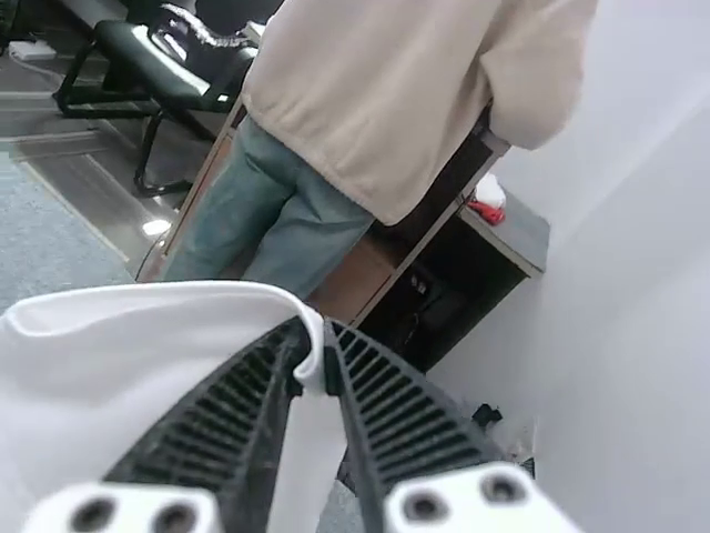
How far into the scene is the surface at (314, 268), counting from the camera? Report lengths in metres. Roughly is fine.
Around 1.04 metres.

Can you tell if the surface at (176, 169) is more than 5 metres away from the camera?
Nope

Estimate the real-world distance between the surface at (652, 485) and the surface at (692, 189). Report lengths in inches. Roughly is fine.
Somewhere around 31 inches.

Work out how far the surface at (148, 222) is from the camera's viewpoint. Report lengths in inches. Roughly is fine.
It's about 70 inches away.

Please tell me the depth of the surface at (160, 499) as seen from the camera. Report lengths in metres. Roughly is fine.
That's 0.07 metres.

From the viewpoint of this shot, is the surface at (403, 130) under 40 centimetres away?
Nope

